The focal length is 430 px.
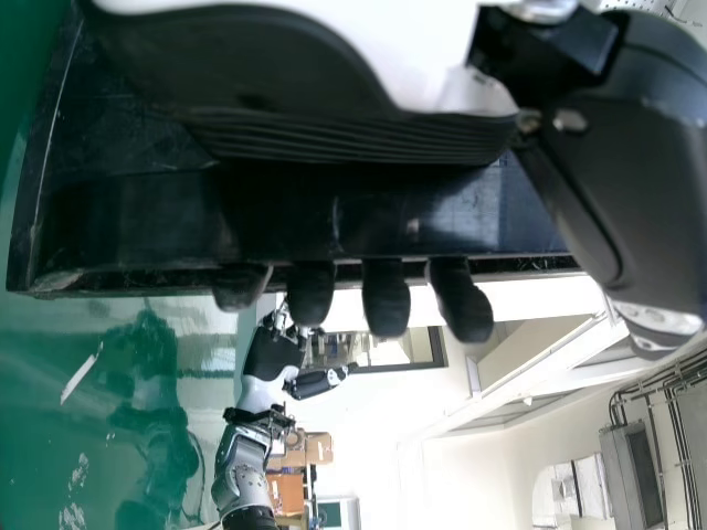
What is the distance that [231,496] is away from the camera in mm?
390

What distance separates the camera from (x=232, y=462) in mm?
430
